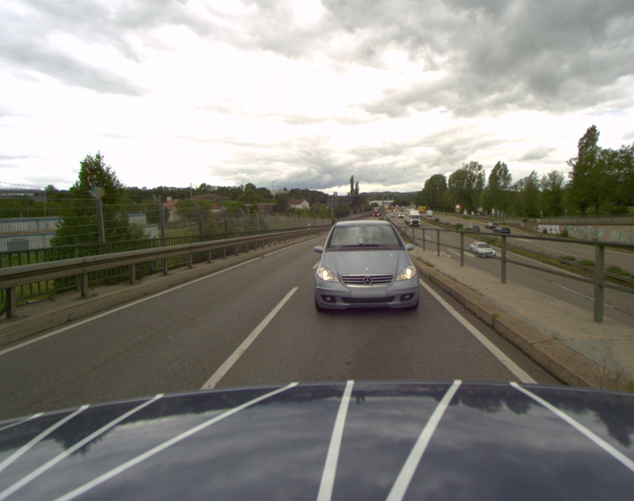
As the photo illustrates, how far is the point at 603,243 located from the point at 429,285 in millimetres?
49508

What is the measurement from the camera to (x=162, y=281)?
924 cm

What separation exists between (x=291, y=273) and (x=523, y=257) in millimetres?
32810

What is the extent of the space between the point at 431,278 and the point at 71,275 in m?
7.58

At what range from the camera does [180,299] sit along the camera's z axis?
7729 millimetres

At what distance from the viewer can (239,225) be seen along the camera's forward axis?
17.3m

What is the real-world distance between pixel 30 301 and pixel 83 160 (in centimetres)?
673

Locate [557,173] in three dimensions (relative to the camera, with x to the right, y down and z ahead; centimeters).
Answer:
(5959, -1883, 7100)

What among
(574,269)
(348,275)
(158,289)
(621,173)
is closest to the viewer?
(348,275)

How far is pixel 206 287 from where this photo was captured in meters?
9.07

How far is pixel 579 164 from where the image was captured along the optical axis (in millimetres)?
51847

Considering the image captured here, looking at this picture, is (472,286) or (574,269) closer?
(472,286)

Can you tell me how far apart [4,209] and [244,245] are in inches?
362

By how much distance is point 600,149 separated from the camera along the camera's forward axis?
164 feet

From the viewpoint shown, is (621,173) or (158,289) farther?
(621,173)

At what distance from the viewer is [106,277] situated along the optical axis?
27.2 ft

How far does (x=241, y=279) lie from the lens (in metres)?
9.96

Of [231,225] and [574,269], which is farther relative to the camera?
[574,269]

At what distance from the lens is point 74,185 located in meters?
11.4

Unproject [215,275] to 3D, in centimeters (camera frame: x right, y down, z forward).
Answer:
(-324, 77, 1098)

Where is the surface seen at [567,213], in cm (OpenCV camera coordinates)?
(5870, -860, 6782)

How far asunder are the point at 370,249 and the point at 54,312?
6027 mm

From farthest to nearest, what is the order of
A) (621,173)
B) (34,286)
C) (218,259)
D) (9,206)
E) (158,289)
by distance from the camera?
(621,173)
(218,259)
(158,289)
(9,206)
(34,286)
